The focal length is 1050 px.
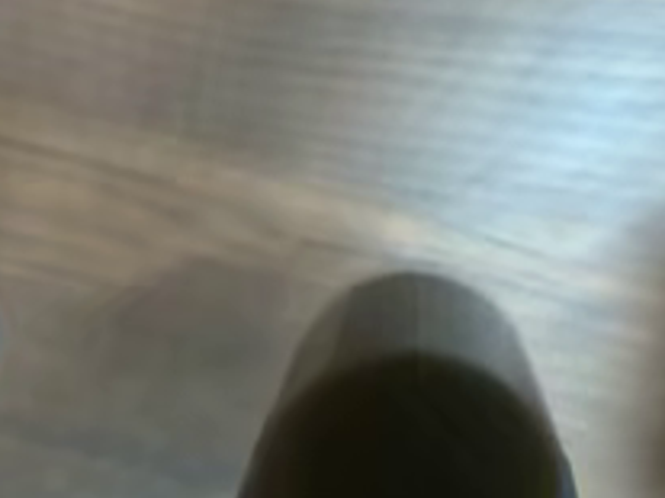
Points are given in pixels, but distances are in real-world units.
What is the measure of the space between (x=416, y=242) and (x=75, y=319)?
0.086 metres

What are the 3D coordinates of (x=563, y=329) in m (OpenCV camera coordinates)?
(0.058, 0.020, 0.258)

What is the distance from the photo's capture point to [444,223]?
0.256 metres

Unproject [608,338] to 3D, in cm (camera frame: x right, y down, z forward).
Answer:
(6.9, 2.3, 25.8)

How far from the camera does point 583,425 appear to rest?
0.259 m

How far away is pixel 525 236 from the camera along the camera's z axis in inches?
10.09

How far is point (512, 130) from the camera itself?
254 millimetres

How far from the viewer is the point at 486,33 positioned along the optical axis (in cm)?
25.3

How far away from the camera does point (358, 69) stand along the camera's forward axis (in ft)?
0.834

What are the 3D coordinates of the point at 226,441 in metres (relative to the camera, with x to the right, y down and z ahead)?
(-0.026, 0.049, 0.262)

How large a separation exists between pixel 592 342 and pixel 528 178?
4.4 centimetres

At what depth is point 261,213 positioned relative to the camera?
0.257 meters

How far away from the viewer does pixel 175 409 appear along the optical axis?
0.262m

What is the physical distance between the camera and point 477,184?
0.838ft
